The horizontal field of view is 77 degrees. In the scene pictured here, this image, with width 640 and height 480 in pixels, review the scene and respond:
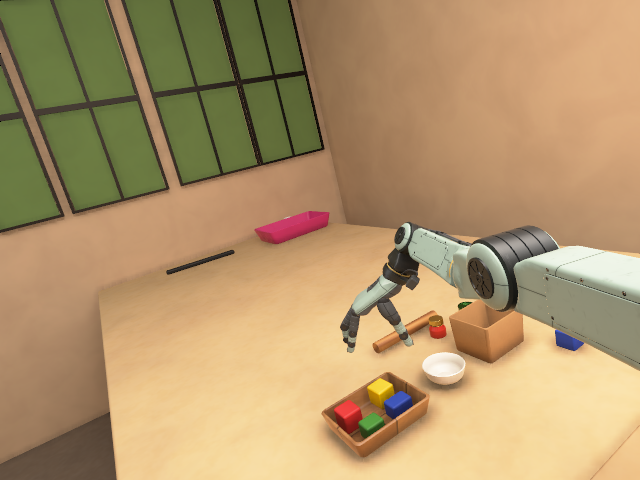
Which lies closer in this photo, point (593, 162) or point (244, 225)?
point (593, 162)

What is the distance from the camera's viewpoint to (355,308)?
0.912 metres

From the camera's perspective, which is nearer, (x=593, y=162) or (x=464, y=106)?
(x=593, y=162)

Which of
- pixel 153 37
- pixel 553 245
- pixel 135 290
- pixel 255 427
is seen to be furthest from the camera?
pixel 153 37

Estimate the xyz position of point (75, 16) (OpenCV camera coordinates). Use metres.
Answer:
(-1.693, -1.548, 2.765)

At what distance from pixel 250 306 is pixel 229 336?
290 mm

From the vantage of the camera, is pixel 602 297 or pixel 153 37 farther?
pixel 153 37

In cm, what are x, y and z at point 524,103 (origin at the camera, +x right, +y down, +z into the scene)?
(109.8, -73.3, 214.5)

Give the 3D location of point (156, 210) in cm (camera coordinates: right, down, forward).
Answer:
(-129.1, -23.3, 315.3)

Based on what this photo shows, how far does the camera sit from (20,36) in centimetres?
262.6

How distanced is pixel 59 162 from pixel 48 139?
163 mm

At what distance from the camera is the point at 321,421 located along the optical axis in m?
1.014

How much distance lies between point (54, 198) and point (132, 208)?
501 mm

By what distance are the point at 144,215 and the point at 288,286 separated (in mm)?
1650

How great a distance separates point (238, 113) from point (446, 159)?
177.6cm

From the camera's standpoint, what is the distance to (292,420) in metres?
1.044

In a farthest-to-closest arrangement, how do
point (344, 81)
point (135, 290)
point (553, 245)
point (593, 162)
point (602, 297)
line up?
point (344, 81)
point (135, 290)
point (593, 162)
point (553, 245)
point (602, 297)

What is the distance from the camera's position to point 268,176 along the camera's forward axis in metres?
3.598

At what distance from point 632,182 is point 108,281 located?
331.9 cm

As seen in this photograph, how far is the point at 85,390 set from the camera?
3.017 metres

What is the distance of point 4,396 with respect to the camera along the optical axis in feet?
9.088

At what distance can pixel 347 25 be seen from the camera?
10.234 ft

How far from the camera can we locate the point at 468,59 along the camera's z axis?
2340 mm
